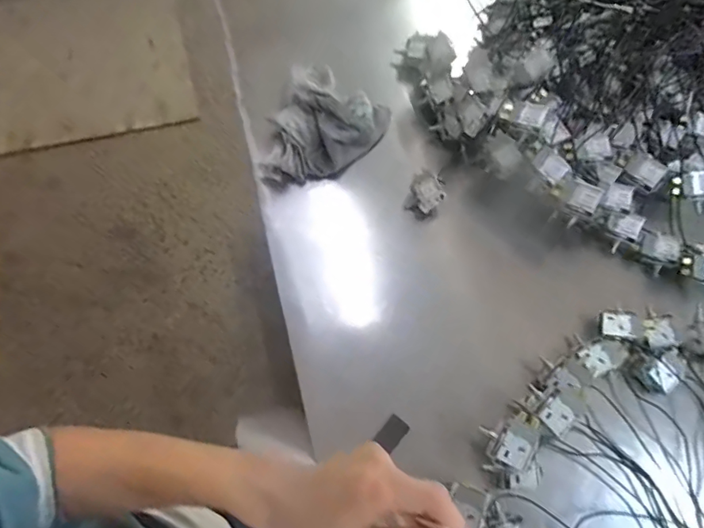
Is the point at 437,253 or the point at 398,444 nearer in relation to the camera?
the point at 398,444

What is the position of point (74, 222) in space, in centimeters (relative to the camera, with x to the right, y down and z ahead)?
(-82.6, -12.2, 136.0)

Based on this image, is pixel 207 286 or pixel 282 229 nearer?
pixel 282 229

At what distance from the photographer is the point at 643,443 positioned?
52.5 cm

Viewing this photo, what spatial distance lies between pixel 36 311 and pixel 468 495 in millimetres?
1297

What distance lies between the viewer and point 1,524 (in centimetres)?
30.2

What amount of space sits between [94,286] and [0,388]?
0.344 metres

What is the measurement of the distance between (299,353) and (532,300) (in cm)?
33.3

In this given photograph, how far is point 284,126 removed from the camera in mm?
661

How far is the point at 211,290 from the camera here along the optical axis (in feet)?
4.465

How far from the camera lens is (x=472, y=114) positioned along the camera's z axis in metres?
0.606

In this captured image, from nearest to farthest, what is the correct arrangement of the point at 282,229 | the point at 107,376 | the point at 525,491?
the point at 525,491
the point at 282,229
the point at 107,376

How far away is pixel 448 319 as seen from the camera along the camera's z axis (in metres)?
0.629

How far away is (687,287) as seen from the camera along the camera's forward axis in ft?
1.938

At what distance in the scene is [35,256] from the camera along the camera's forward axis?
51.92 inches

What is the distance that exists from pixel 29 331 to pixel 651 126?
1506 mm

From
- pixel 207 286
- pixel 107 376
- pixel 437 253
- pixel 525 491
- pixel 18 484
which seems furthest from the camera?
pixel 207 286

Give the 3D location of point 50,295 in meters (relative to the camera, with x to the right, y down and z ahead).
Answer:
(-0.852, 0.089, 1.294)

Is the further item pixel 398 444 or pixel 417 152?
pixel 417 152

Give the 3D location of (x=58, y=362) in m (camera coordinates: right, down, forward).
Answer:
(-0.792, 0.265, 1.233)

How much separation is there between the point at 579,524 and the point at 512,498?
0.239 ft

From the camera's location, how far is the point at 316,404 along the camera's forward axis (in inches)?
20.74

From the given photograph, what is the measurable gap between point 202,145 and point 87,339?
2.322ft
